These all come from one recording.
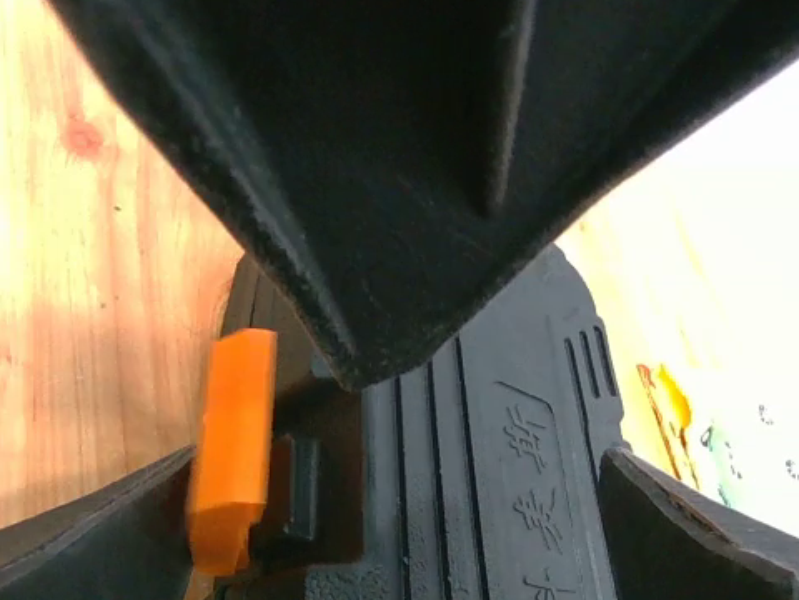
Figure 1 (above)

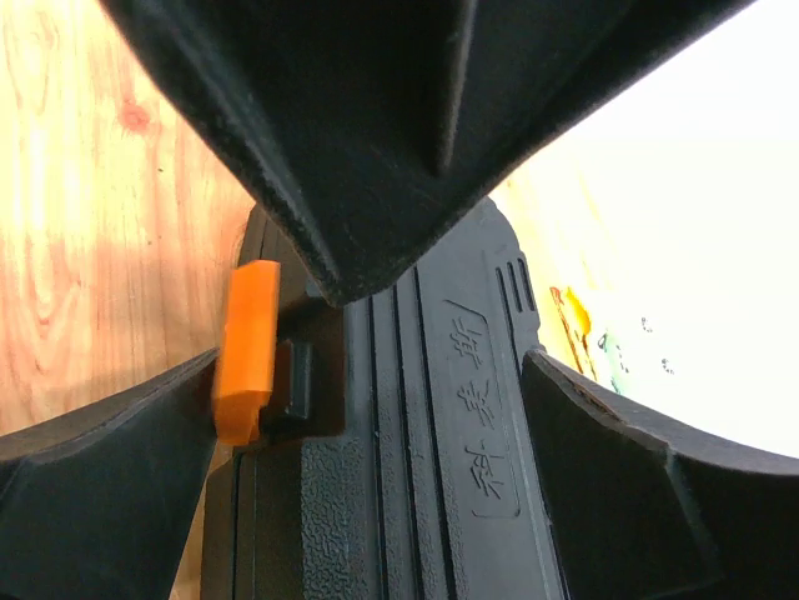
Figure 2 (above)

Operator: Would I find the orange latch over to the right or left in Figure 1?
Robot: left
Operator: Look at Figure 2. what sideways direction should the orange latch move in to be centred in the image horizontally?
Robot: right
